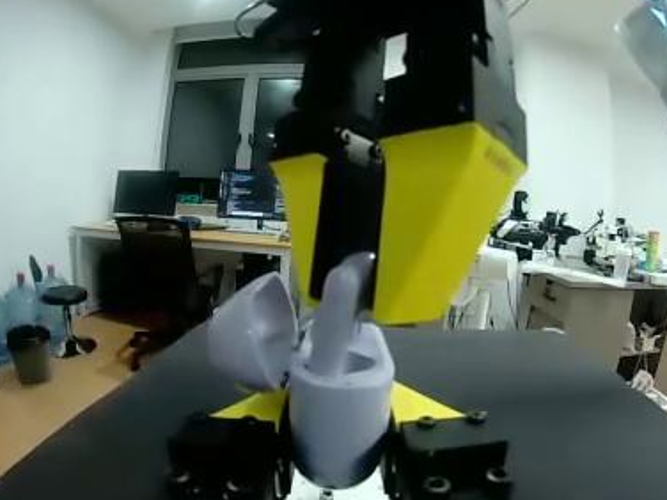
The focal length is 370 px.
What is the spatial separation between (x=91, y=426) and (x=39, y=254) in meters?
2.389

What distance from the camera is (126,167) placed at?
111.26 inches

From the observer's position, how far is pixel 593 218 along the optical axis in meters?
2.482

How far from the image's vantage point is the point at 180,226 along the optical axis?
174.3cm

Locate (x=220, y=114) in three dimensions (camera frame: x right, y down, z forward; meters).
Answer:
(-1.003, -1.201, 3.059)

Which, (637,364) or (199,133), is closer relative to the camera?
(637,364)

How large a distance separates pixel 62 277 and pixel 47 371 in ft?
3.157

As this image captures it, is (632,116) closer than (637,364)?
No

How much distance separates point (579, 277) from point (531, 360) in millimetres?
1122

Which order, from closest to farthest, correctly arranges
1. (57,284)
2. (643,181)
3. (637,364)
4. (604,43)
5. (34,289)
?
(637,364) → (34,289) → (57,284) → (604,43) → (643,181)

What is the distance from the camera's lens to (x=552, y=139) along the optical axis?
248.9 cm

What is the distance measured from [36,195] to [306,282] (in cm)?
264.0

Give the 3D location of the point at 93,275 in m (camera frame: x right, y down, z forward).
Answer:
(-1.903, 0.213, 2.515)

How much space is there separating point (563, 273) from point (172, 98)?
3.411 m

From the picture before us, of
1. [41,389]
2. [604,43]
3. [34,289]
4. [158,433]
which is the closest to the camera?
[158,433]

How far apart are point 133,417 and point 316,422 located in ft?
1.081

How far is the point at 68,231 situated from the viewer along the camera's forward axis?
2.202 m

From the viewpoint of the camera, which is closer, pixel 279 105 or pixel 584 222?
pixel 584 222

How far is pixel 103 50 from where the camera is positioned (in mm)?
2231

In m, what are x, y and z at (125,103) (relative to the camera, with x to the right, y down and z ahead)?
(-1.785, -1.240, 2.656)

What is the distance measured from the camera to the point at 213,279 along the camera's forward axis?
6.641 feet

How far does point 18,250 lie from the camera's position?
67.82 inches

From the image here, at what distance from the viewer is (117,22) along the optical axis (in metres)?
2.290
